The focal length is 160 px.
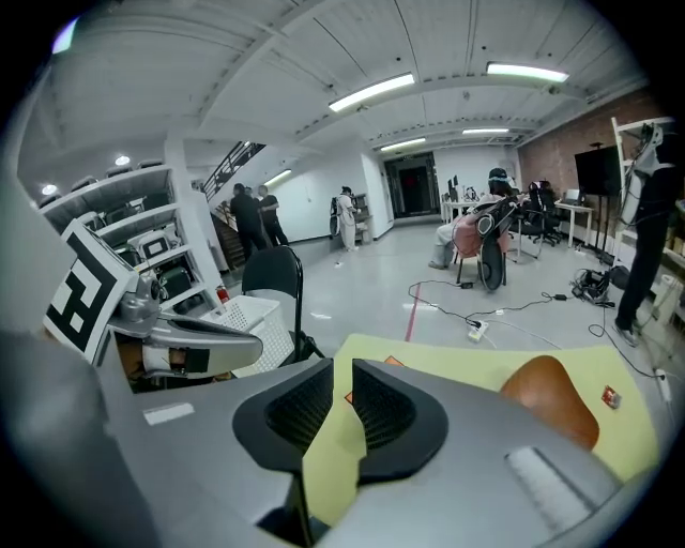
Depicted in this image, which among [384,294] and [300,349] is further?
[384,294]

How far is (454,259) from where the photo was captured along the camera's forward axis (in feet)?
6.156

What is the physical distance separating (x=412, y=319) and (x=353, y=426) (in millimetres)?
1045

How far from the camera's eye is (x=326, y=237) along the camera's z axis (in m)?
4.844

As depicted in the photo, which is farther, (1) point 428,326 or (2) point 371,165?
(2) point 371,165

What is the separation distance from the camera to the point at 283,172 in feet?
13.606

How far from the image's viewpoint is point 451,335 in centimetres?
93.6

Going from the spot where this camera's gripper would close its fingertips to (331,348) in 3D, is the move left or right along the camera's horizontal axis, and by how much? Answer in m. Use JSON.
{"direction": "left", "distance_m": 0.078}

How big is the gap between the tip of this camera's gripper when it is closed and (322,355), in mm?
626

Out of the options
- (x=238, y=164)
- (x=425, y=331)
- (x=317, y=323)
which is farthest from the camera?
(x=238, y=164)

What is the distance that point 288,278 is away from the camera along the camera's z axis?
58.7 centimetres

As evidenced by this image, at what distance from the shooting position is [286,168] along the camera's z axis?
4.278 m

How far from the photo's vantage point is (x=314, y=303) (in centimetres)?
182.0

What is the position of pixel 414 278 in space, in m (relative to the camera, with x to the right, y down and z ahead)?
(0.839, -0.001, 1.801)

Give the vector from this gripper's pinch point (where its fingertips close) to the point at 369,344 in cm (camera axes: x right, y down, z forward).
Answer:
(9.8, 16.7, 41.5)

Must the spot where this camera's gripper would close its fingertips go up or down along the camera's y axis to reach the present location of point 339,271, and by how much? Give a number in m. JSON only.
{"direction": "up", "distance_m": 0.177}

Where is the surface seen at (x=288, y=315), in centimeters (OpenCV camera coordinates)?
(-59.3, 39.6, 169.8)

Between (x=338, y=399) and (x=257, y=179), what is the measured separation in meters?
6.138

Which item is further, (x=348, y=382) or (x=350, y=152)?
(x=350, y=152)

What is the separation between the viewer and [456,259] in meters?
1.852

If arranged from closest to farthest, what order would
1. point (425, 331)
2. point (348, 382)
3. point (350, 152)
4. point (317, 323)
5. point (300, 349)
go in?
point (348, 382)
point (300, 349)
point (425, 331)
point (317, 323)
point (350, 152)

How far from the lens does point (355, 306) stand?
5.163 ft

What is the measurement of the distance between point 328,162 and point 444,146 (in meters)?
3.553

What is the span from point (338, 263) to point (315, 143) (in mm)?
3177

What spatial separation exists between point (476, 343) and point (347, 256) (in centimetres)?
281.6

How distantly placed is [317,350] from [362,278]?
5.218 feet

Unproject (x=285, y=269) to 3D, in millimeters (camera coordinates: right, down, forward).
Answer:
(-221, -37, 601)
